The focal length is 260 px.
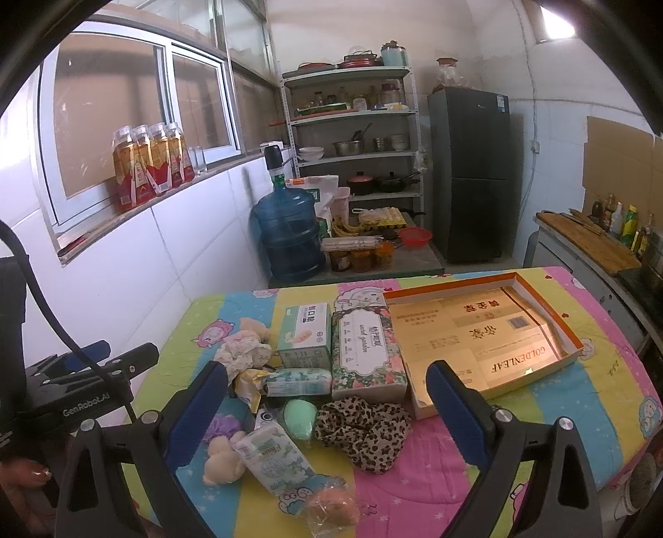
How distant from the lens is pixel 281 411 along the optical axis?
284 millimetres

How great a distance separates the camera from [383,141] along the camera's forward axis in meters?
1.918

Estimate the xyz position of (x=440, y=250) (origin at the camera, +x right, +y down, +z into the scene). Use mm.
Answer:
(1034, -352, 2181)

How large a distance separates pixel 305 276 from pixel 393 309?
0.767 m

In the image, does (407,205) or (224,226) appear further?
(407,205)

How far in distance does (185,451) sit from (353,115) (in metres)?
2.077

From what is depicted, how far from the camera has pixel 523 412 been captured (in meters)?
0.229

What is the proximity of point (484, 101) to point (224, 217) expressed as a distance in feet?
6.311

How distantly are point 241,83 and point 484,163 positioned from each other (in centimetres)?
187.5

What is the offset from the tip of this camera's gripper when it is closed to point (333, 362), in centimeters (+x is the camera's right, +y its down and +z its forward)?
(0.5, 5.5, 18.0)

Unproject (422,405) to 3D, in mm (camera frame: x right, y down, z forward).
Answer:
(105, 130, 250)

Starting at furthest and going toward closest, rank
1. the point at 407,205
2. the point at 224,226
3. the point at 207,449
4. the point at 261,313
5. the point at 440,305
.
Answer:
the point at 407,205
the point at 224,226
the point at 261,313
the point at 440,305
the point at 207,449

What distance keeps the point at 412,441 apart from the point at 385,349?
0.394ft

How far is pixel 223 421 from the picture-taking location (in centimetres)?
27.6

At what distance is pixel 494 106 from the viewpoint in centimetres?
121.2

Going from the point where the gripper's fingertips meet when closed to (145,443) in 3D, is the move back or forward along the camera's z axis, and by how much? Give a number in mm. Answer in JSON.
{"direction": "back", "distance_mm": 78}

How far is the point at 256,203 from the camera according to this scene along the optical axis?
1.102 meters

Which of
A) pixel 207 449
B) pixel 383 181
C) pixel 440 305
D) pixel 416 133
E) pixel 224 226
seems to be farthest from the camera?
pixel 383 181

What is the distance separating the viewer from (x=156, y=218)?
1.552ft

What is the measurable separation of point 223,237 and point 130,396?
0.759 metres

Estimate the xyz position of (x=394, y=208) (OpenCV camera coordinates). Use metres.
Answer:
(0.456, -0.557, 1.666)

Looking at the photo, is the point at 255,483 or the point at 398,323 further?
the point at 398,323

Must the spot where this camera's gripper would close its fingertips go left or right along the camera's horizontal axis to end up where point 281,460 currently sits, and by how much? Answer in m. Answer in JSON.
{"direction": "left", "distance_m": 0.049}

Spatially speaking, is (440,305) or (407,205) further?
(407,205)

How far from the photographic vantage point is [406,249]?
4.094 feet

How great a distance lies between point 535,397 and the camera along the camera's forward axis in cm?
23.8

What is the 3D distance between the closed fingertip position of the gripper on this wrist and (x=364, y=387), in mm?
159
